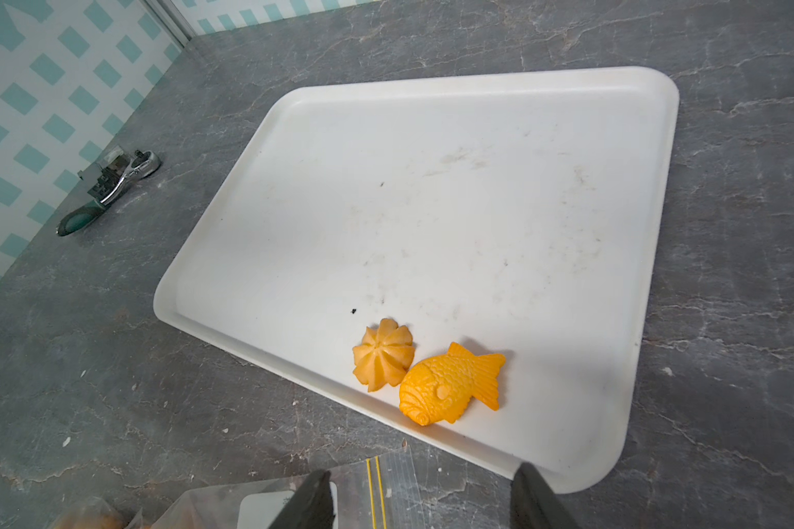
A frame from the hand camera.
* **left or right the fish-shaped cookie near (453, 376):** right
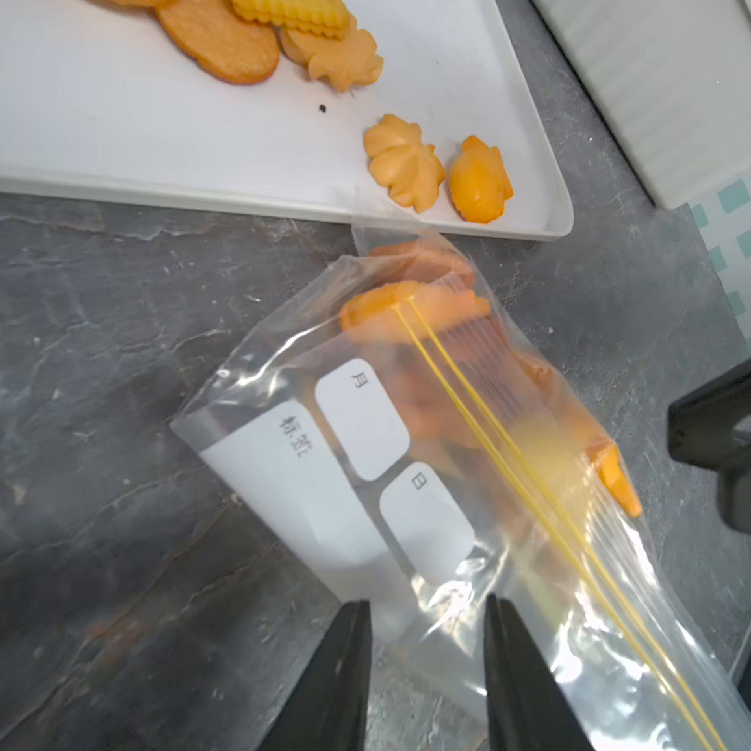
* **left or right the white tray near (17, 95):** left
